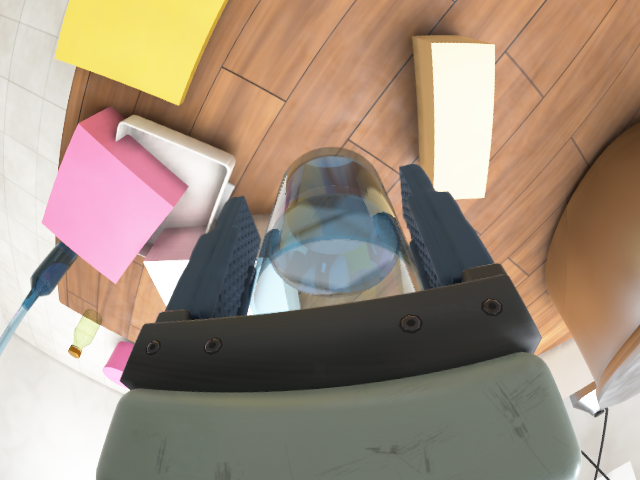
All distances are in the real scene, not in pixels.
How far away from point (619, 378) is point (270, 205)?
76.6 centimetres

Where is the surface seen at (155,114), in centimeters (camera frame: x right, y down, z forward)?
(-28.8, -21.9, 47.0)

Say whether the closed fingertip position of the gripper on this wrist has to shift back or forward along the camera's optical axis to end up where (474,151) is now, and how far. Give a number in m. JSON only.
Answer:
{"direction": "forward", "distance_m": 0.224}

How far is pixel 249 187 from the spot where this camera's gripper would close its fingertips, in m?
0.437

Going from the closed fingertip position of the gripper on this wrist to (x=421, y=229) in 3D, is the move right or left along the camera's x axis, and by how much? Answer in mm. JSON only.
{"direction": "right", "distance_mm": 31}

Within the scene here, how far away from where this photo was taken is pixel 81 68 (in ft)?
1.313

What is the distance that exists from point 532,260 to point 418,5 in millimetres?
636

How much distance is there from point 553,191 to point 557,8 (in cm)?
38.2

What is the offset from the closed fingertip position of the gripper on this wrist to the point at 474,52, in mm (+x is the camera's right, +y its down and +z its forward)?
(178, -203, 141)

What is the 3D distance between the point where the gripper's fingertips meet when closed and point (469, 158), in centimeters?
31.9

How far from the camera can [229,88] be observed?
45.2 cm

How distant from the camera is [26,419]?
2.028m

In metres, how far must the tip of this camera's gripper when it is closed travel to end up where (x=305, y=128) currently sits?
0.382

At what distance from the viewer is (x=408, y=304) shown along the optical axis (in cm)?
6.4

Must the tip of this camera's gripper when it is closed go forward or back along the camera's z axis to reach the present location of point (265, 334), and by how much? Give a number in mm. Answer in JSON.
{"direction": "back", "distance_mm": 87}

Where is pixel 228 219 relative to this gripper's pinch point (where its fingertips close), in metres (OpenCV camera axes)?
(-0.042, 0.008, -0.020)

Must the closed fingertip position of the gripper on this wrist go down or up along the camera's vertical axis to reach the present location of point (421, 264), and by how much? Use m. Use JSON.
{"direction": "down", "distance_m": 0.027}

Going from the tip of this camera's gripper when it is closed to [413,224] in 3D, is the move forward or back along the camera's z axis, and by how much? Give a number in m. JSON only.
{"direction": "back", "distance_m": 0.026}

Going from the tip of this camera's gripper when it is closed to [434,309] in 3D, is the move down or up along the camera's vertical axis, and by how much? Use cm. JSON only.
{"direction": "down", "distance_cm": 3.2}

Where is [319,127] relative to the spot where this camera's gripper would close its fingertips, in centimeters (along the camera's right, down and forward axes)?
(-0.3, -16.7, 34.2)
